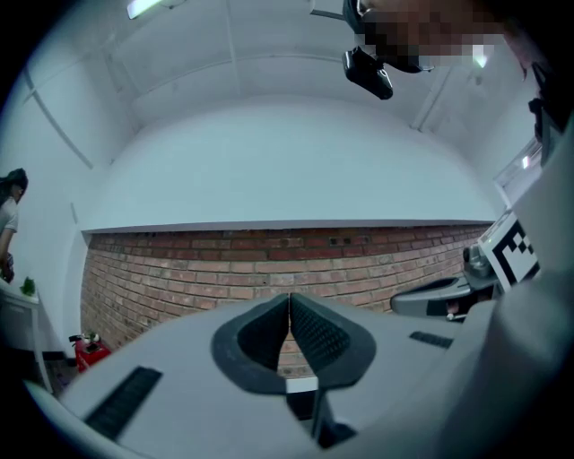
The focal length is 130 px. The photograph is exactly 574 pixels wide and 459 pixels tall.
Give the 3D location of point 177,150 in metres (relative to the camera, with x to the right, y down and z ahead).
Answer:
(-0.817, -0.580, 0.746)

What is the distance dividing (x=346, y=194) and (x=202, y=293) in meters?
0.815

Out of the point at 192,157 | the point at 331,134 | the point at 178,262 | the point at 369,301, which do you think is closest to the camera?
the point at 369,301

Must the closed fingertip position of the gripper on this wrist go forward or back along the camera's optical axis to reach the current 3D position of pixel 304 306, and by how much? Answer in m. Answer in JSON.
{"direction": "back", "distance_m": 0.021}

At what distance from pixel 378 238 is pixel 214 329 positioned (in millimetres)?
802

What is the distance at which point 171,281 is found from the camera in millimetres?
543

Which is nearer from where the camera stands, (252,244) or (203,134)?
(252,244)

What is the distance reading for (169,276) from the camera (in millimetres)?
553

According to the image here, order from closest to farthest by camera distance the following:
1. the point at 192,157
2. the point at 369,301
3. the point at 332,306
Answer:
the point at 332,306, the point at 369,301, the point at 192,157

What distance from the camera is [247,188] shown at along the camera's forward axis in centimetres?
59.0

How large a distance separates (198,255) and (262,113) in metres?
1.149

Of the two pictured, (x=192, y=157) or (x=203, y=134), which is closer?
(x=192, y=157)

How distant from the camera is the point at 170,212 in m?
0.540

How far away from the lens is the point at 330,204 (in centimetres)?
56.5

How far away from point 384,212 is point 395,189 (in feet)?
0.651

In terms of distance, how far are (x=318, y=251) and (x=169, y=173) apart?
3.283 feet

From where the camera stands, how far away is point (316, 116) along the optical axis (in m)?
0.889

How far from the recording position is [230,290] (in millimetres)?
548

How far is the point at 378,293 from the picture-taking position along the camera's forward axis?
544 millimetres

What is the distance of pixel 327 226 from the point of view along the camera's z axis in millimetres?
603

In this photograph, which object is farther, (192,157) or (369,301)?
(192,157)

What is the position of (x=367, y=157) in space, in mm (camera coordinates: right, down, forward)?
(483, -438, 703)

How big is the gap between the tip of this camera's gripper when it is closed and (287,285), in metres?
0.495

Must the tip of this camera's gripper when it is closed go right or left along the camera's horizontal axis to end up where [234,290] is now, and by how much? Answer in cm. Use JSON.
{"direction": "left", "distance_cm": 24.6}

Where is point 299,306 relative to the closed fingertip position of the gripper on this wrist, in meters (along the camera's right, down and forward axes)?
(0.000, 0.006, -0.015)

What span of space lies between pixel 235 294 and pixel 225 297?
4.9 centimetres

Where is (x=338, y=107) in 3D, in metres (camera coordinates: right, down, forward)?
(0.489, -1.184, 1.006)
